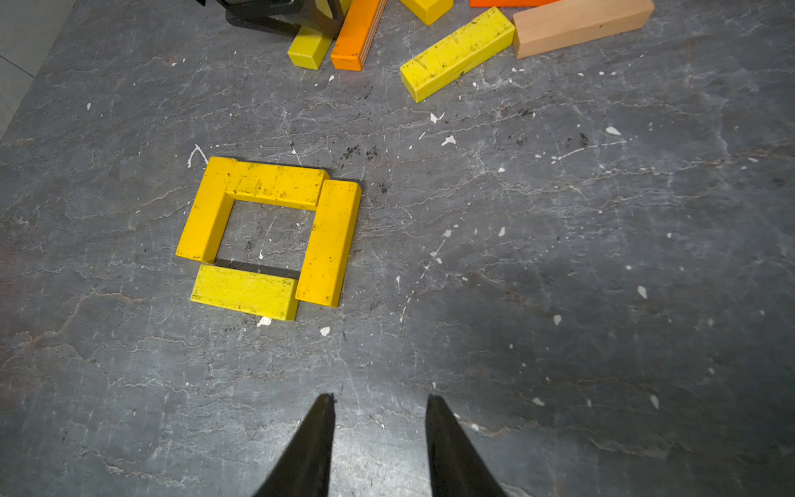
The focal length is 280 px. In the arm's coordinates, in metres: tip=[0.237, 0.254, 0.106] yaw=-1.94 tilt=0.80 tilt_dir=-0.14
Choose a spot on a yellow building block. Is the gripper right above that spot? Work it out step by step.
Yellow building block: pixel (321, 278)
Spot straight below the gripper: (417, 377)
Gap right in the picture ≈ -0.066 m
Gap up in the picture ≈ 0.061 m
Picture right, in the arm's axes = (cos(yaw), sin(yaw)) = (cos(-1.94), sin(-1.94)) = (-0.361, -0.933)
Picture up, in the arm's axes = (-sin(yaw), cos(yaw)) = (0.933, -0.361)
Move = gap right · picture right + gap up · picture up = -0.066 · (-0.361, -0.933) + 0.061 · (0.933, -0.361) = (0.081, 0.040) m
Goal = tip + move = (0.237, 0.254) + (0.081, 0.040) = (0.318, 0.294) m
Distance to move = √(0.081² + 0.040²) = 0.090 m
Lined up (within 0.02 m)? 0.090 ≥ 0.02, so no
